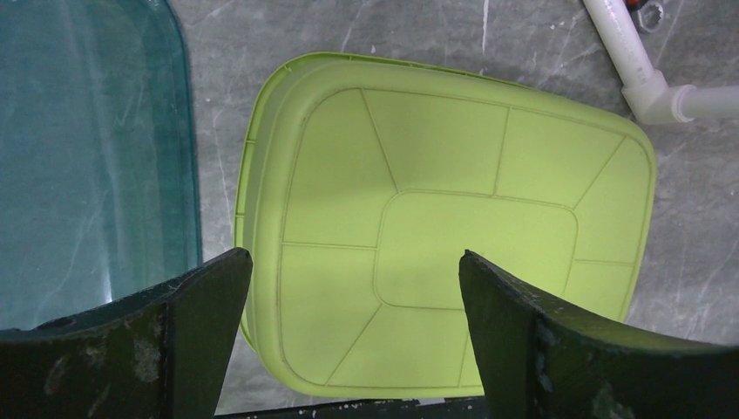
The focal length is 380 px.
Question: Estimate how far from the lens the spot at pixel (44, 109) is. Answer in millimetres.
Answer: about 263 mm

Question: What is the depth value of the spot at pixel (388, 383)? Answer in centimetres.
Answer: about 27.7 cm

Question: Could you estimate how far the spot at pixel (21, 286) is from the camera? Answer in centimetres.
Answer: about 27.9 cm

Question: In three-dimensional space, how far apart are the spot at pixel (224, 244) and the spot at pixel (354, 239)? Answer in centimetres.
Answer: about 12.3 cm

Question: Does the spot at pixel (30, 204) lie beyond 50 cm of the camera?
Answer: no

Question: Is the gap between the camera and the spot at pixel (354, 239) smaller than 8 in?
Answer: no

